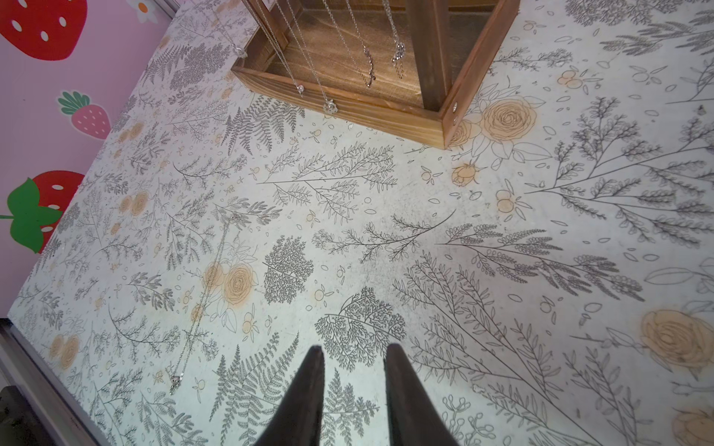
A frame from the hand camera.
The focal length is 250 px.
To bring the tool in line with the jewelry display stand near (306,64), nudge it left.
In gripper coordinates, the vertical delta from the gripper's pointing axis to the jewelry display stand is 11.1 cm up.
Depth-wise, along the approach, the jewelry display stand lies in front of the fingers by 32.4 cm.
